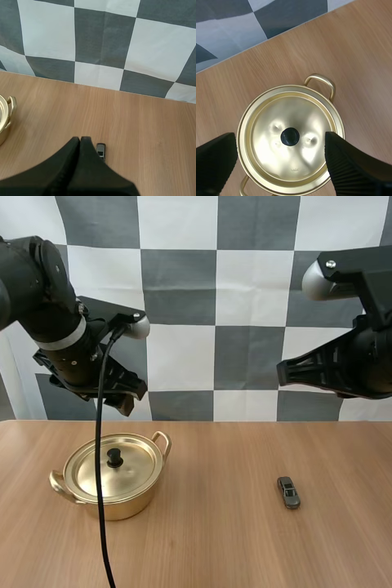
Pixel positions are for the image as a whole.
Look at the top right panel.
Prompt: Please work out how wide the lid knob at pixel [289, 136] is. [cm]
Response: about 2.9 cm

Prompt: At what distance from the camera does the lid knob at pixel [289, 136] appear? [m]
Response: about 0.226 m

